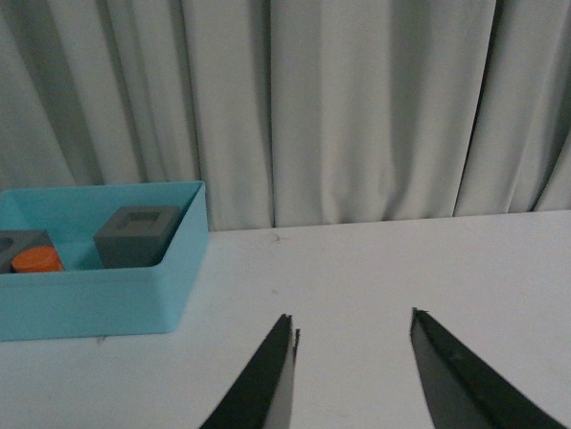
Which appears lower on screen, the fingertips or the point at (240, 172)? In the image, the fingertips appear lower than the point at (240, 172).
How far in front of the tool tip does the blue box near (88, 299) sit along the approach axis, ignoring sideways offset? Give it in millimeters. Ignoring sideways offset, the blue box near (88, 299) is ahead of the fingertips along the approach axis by 248 mm.
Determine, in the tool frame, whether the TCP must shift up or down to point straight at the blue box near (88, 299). In the end effector's frame, pointing straight at the blue box near (88, 299) requires the gripper to move down.
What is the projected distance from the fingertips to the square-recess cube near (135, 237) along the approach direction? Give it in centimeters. The along-axis distance from the fingertips to the square-recess cube near (135, 237) works out to 34.3 cm.
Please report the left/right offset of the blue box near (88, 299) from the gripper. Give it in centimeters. Relative to the jaws, the side-to-side position of the blue box near (88, 299) is 24.7 cm to the left.
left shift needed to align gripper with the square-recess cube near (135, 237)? yes
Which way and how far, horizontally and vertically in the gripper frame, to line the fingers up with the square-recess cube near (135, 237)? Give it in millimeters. Aligning the claw with the square-recess cube near (135, 237) in the tool frame takes 226 mm to the left and 177 mm down.
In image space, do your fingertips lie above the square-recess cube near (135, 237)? No.
